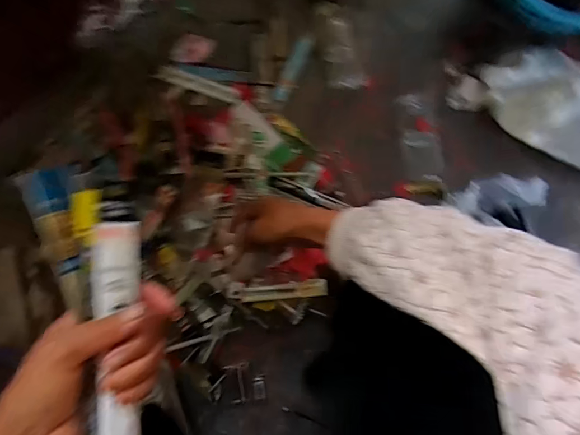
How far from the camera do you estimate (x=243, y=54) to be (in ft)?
2.269

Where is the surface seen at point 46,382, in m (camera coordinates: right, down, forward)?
(-0.139, 0.094, 0.210)

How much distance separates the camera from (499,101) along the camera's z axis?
64.8 centimetres

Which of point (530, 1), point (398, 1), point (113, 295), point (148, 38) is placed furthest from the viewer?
point (148, 38)

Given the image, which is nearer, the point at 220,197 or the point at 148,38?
the point at 220,197

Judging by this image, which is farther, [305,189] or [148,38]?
[148,38]

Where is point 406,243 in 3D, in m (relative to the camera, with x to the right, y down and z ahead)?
(0.082, 0.018, 0.258)

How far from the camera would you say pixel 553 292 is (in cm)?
19.8

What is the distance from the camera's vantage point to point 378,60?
26.53 inches

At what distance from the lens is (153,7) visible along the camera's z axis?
738mm

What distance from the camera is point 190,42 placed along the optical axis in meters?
0.702

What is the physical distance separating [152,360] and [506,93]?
2.256 feet

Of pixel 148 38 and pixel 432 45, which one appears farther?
pixel 148 38

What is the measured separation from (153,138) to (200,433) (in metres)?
0.512

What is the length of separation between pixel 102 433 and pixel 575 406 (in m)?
0.251

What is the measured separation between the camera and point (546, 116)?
0.640m

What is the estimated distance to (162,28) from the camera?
0.762 metres

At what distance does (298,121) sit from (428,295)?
1.647ft

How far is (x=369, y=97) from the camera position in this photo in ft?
2.150

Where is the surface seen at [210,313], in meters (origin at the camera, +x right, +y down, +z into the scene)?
(-0.137, 0.165, 0.638)

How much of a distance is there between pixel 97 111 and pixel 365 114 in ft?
1.580

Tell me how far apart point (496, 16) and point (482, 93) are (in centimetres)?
13.9

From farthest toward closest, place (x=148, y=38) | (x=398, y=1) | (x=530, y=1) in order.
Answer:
(x=148, y=38) > (x=398, y=1) > (x=530, y=1)
